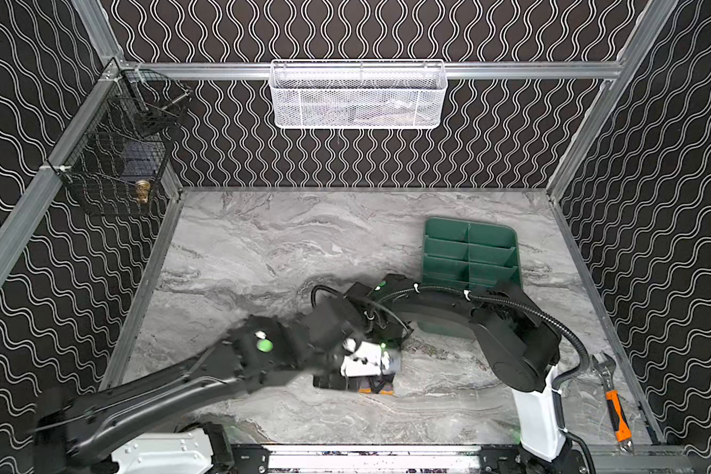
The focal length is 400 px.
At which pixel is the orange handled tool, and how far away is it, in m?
(615, 407), 0.822 m
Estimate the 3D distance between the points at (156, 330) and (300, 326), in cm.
57.3
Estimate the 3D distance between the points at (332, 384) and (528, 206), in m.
0.870
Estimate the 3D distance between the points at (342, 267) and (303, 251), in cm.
11.7
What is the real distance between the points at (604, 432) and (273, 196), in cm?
99.3
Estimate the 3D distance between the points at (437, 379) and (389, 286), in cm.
29.7
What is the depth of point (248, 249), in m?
1.090
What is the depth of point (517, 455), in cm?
76.7
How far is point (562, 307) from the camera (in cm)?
98.0
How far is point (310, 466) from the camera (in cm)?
77.3
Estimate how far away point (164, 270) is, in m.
1.054
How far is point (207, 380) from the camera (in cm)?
45.3
